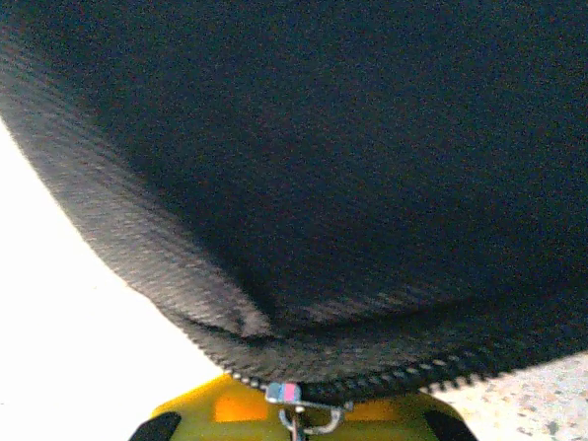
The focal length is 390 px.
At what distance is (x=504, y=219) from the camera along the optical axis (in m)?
0.092

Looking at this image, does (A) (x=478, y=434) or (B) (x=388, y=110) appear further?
(A) (x=478, y=434)

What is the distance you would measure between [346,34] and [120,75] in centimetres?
6.3

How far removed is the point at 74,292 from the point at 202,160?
0.098m

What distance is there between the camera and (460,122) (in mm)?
100

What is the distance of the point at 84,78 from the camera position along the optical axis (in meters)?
0.104

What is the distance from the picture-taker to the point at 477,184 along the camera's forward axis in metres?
0.095

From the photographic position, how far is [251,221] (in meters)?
0.093

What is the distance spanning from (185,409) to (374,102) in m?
0.083

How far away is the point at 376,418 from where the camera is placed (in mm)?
66

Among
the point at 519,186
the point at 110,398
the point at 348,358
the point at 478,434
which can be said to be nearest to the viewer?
the point at 348,358

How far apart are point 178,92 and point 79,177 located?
1.35 inches

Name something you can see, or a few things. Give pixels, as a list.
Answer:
- zipper teeth (452, 376)

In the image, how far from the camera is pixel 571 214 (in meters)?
0.092

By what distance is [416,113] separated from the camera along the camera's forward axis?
10.0 centimetres

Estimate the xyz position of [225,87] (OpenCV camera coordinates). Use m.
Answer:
(-0.019, -0.036, 0.106)

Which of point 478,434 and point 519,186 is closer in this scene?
point 519,186

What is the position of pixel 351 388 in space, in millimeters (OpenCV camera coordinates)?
(11, 31, 71)
